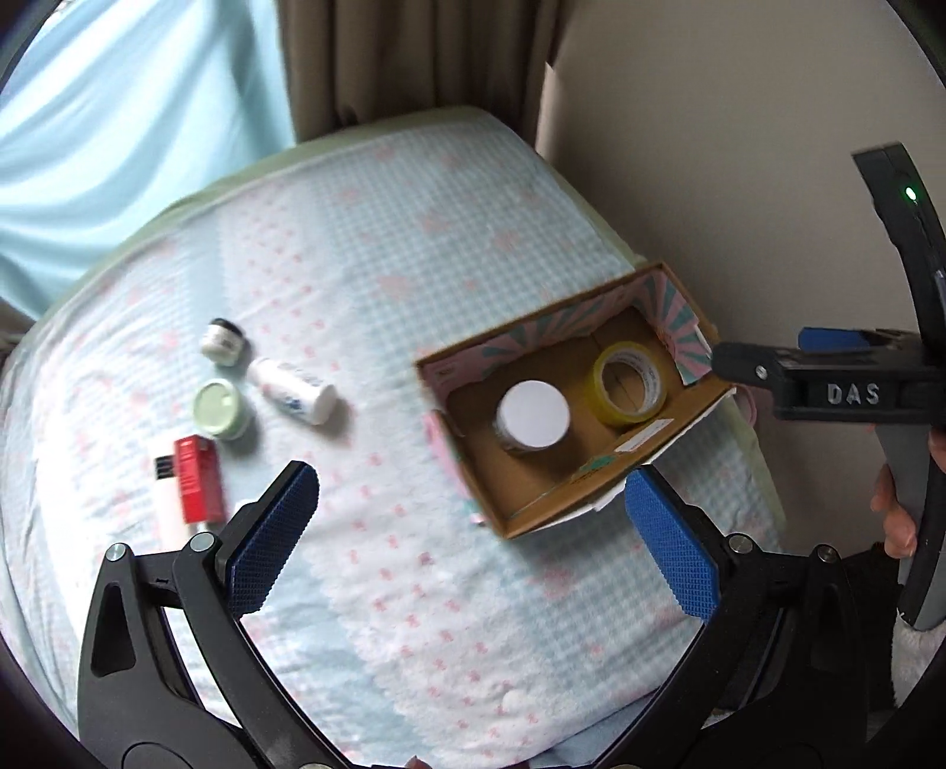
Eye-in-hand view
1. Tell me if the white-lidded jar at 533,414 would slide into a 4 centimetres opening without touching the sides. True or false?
false
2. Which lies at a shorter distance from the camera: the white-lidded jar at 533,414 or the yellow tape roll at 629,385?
the white-lidded jar
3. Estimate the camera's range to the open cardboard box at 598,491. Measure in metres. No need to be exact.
0.29 metres
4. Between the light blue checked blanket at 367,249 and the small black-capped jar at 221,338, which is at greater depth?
the light blue checked blanket
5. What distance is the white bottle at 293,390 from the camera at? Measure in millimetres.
358 millimetres
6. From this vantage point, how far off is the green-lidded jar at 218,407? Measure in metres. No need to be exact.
0.35 metres
